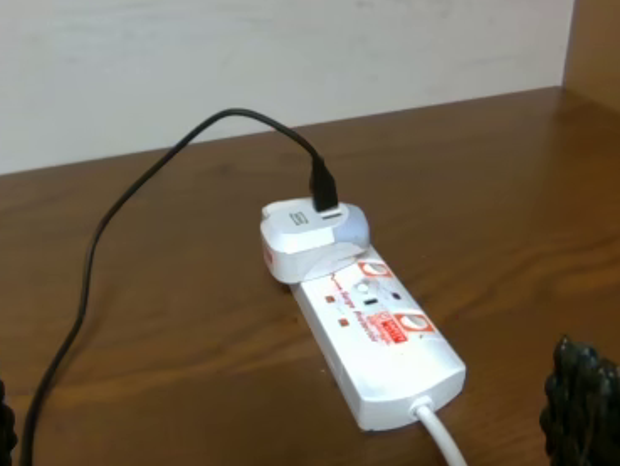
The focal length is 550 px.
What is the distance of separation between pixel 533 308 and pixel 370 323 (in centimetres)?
11.9

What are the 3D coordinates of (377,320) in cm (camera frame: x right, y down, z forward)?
(3.8, 5.0, 32.0)

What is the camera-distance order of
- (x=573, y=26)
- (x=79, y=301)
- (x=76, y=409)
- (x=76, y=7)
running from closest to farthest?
(x=76, y=409)
(x=79, y=301)
(x=76, y=7)
(x=573, y=26)

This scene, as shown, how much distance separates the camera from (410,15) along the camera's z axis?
24.59 inches

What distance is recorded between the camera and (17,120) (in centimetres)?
54.0

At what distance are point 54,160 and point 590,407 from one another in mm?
596

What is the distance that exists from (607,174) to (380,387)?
1.180 ft

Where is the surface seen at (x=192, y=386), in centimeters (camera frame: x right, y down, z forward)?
(-6.9, 8.9, 31.6)

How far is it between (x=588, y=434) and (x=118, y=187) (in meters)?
0.510

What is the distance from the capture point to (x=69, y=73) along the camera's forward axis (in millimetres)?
534

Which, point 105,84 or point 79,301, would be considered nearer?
point 79,301

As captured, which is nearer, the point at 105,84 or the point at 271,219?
the point at 271,219

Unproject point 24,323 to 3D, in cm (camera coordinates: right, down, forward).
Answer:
(-19.8, 6.3, 36.4)

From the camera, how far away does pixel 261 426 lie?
291 millimetres

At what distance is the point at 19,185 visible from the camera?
0.542 metres

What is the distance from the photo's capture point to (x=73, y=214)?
49.1 cm

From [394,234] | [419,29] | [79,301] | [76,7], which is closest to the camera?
[79,301]

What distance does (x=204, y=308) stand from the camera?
0.372 meters

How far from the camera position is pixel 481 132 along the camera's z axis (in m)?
0.612

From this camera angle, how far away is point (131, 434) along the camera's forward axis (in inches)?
11.30

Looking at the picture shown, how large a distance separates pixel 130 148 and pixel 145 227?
0.549 ft

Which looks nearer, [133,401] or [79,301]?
[133,401]

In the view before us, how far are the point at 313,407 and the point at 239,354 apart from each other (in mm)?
61
